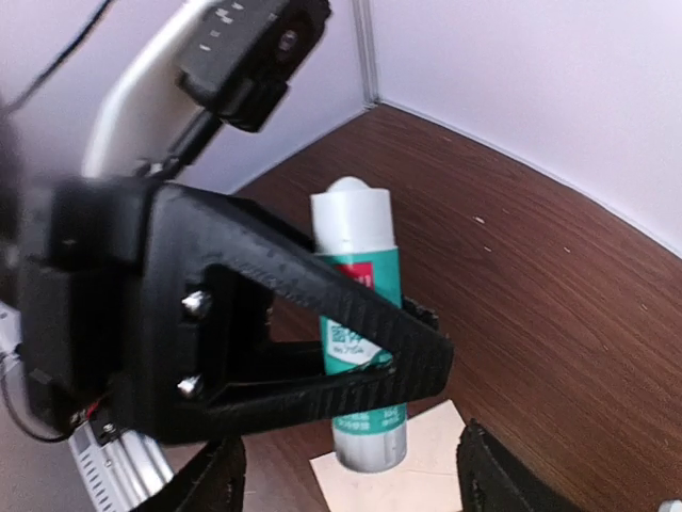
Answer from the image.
To reach the pale beige envelope @ (422, 484), the hand has to go right.
To line the gripper up with the glue stick @ (352, 213), it should move 0.0 centimetres left and 6.0 centimetres up.
The remaining forward travel before the fingers are even with the glue stick @ (352, 213) is 2.3 centimetres.
